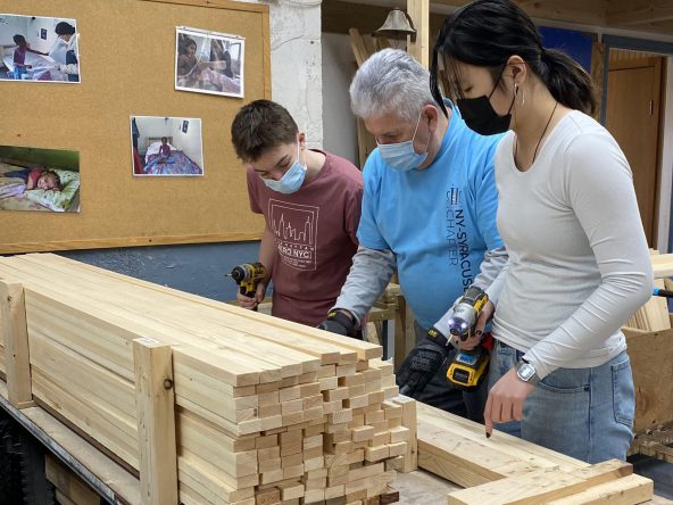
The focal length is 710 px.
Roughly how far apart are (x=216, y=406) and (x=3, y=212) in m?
2.26

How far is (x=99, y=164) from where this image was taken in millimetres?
3266

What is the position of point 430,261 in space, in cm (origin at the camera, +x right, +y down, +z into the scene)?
(27, 2, 203)

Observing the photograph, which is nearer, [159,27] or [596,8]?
[159,27]

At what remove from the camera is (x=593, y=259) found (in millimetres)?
1451

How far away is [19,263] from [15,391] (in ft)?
2.24

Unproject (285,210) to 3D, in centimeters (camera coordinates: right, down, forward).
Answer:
(-19, -15, 261)

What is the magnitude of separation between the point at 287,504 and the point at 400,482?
0.34 m

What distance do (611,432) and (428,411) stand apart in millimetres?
470

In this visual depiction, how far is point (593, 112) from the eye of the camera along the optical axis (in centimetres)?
150

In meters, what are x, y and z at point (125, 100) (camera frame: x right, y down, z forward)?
(-0.97, -0.70, 3.29)

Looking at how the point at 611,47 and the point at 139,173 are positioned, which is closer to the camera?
the point at 139,173

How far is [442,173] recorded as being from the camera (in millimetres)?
1996

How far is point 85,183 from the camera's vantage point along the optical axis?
3.24m

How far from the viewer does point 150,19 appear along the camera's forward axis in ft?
10.8

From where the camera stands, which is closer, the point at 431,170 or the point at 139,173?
the point at 431,170

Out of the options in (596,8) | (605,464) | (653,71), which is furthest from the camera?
(653,71)

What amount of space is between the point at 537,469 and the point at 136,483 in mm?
878

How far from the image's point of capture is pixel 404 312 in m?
3.75

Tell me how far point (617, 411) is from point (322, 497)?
2.29 feet

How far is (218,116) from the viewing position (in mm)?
3521

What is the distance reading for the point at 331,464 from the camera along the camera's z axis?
4.44 feet

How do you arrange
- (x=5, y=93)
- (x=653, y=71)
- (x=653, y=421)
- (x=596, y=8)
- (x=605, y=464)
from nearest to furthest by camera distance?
(x=605, y=464)
(x=5, y=93)
(x=653, y=421)
(x=596, y=8)
(x=653, y=71)
